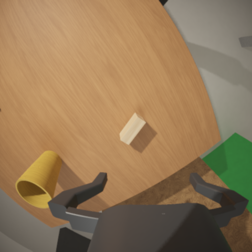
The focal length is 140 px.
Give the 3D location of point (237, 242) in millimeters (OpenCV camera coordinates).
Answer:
(356, 390, 228)

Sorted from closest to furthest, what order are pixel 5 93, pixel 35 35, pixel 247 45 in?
pixel 35 35 < pixel 5 93 < pixel 247 45

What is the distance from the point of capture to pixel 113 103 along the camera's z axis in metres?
0.240

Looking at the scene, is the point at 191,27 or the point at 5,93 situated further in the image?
the point at 191,27

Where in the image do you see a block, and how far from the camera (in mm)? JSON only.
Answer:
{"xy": [132, 128], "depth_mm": 230}

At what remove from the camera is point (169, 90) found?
0.240m

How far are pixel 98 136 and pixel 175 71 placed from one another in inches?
7.37

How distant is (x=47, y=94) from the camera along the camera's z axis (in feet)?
0.723

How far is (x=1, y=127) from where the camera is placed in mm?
228

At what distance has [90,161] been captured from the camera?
0.277m

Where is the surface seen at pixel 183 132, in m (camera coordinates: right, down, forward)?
(0.121, 0.014, 0.274)

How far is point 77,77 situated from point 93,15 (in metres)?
0.115

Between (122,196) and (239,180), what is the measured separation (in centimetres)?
118.3

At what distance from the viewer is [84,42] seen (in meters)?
0.196

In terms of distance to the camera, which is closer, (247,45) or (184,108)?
(184,108)

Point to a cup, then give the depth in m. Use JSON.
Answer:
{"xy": [41, 177], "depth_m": 0.180}

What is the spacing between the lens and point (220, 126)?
1.240m

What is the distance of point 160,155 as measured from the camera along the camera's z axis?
288 millimetres

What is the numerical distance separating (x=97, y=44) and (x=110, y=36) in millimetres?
25
